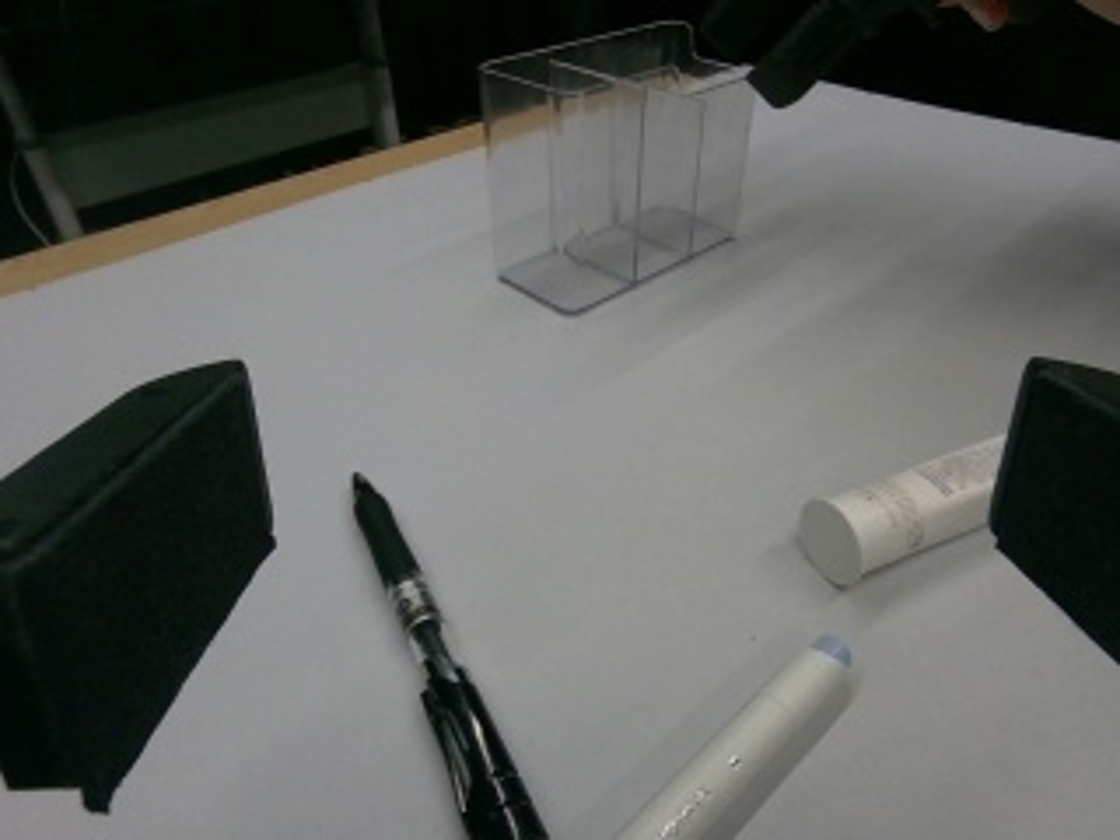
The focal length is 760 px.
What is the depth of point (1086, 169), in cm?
49.9
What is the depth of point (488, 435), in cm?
29.3
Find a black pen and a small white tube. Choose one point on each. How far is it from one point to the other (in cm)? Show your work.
Black pen: pixel (495, 803), depth ≈ 17.3 cm
Small white tube: pixel (869, 526), depth ≈ 21.6 cm
Offset across the image ≈ 11.8 cm
Depth offset = 21.6 - 17.3 = 4.3 cm
Straight-line distance = sqrt(offset across the image^2 + depth offset^2) = sqrt(11.8^2 + 4.3^2) = 12.6 cm
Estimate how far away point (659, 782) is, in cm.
18.3
